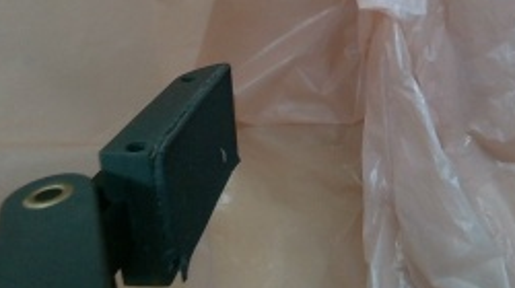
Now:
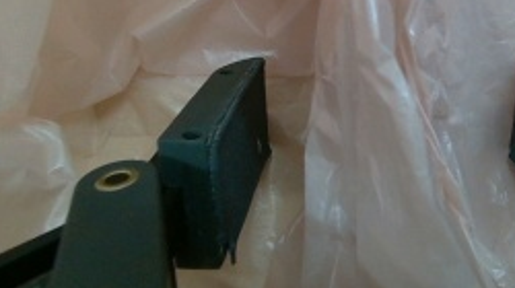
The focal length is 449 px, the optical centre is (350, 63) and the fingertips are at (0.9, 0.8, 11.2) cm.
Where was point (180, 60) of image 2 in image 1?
[260, 113]
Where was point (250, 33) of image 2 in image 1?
[310, 92]
